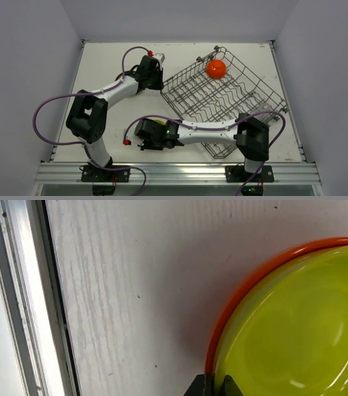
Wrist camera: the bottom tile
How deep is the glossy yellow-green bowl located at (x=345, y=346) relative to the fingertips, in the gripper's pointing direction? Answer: 1.3 in
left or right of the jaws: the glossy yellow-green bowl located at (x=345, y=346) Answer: right
